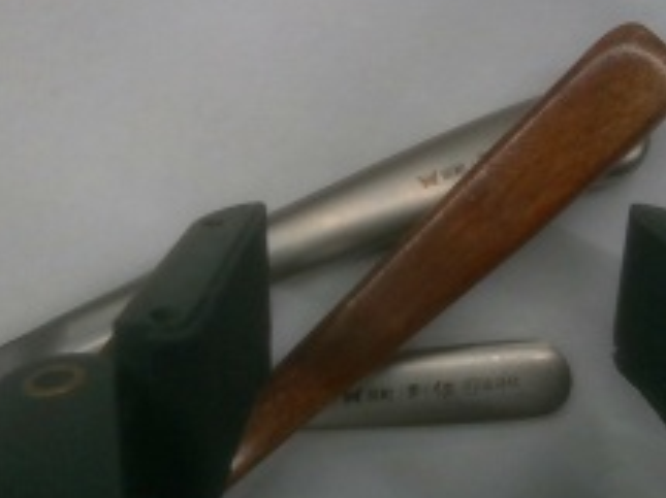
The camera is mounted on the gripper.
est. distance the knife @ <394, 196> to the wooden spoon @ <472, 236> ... 18 mm
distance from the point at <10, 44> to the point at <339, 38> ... 67 mm
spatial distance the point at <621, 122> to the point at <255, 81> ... 67 mm
